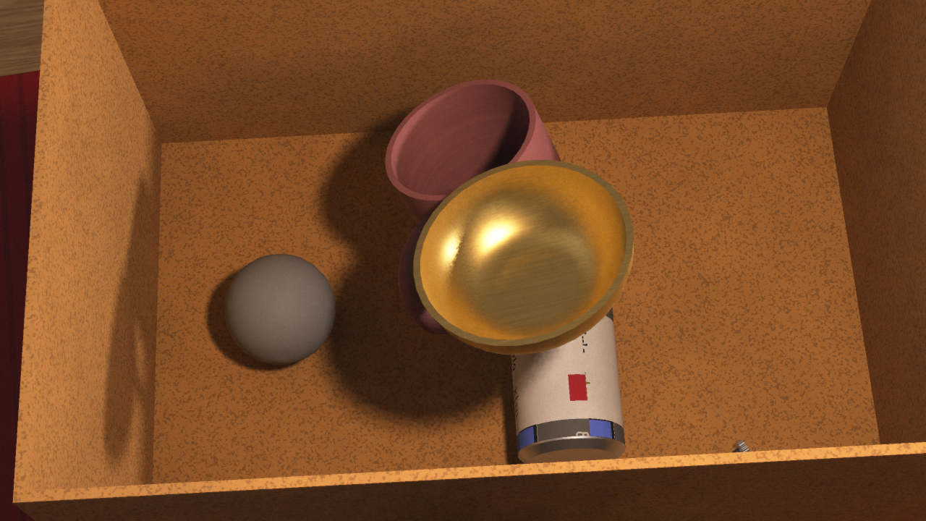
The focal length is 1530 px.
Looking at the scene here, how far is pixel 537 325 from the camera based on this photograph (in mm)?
646

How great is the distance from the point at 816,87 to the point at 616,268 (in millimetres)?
252

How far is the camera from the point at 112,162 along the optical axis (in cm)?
73.1

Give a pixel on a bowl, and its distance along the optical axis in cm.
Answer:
(524, 257), 66.8 cm

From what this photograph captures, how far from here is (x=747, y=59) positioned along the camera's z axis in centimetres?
80.2

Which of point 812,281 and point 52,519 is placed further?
point 812,281

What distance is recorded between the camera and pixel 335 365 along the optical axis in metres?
0.804

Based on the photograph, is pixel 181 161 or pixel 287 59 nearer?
pixel 287 59

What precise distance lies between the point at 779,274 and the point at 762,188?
5.1 cm

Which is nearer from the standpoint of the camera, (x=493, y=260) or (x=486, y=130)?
(x=493, y=260)

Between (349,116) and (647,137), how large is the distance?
0.543 feet

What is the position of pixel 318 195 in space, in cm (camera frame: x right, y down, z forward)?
(-7.9, -3.6, 84.2)

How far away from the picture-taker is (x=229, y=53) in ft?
2.527

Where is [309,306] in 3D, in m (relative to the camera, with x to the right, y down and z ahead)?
(-0.077, 0.023, 0.764)

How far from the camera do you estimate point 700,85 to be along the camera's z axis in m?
0.825

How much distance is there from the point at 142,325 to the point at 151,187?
0.083 m

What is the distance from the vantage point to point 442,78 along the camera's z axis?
804 millimetres

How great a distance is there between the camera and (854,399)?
0.792 meters
